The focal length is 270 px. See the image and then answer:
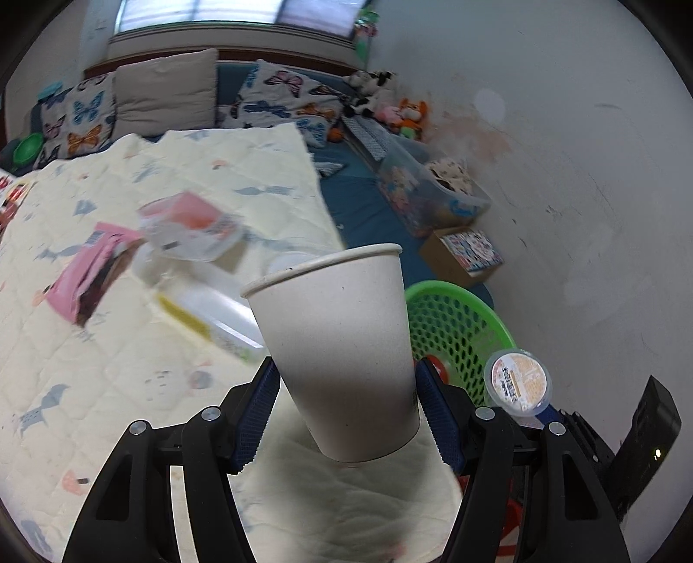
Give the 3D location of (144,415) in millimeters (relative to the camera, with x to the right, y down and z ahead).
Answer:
(-163, 98, 154)

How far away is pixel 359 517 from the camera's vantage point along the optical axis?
0.540ft

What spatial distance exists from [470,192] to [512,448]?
40.55 inches

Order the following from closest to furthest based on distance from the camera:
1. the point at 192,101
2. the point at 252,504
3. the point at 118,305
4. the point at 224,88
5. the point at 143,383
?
the point at 252,504
the point at 143,383
the point at 118,305
the point at 192,101
the point at 224,88

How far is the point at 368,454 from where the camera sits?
0.312ft

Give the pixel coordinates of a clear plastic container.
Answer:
[208, 312]

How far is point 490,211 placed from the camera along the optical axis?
92.4 centimetres

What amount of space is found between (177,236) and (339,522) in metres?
0.28

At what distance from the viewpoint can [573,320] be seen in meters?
0.65

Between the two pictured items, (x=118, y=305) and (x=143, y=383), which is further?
(x=118, y=305)

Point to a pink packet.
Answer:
(82, 273)

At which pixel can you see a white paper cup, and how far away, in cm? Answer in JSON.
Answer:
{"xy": [338, 347], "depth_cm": 8.9}

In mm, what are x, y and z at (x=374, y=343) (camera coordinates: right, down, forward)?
(10, 17, 91)

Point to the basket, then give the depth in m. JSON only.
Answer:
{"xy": [455, 321], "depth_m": 0.474}

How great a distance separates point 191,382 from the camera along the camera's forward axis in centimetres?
18.8

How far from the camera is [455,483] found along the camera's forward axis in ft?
0.67

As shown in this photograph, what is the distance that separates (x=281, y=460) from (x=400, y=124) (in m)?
1.46

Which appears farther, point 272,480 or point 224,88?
point 224,88

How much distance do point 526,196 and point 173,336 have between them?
3.515 feet

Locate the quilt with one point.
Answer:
(86, 347)

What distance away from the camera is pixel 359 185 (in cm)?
107.7

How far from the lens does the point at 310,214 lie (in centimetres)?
36.3
